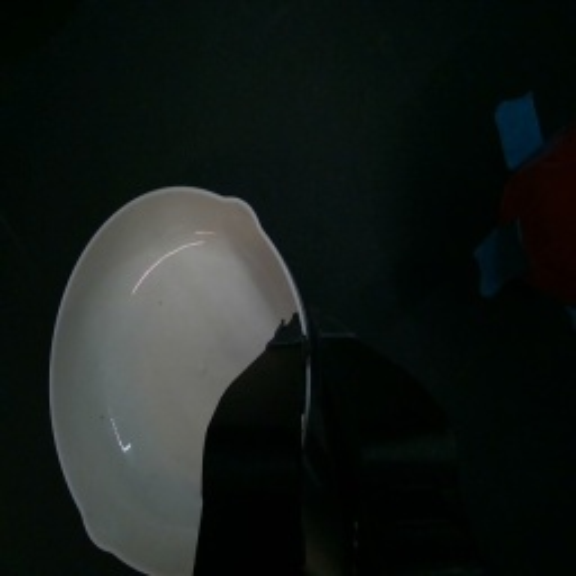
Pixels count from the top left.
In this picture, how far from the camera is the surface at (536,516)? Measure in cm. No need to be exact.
roughly 21 centimetres
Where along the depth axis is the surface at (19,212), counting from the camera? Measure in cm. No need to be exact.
roughly 20 centimetres
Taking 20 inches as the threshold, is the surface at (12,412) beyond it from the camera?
no
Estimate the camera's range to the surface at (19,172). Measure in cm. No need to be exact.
roughly 20 centimetres
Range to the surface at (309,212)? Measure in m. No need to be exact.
roughly 0.20 metres
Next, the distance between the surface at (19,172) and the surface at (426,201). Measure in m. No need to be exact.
roughly 0.23 metres
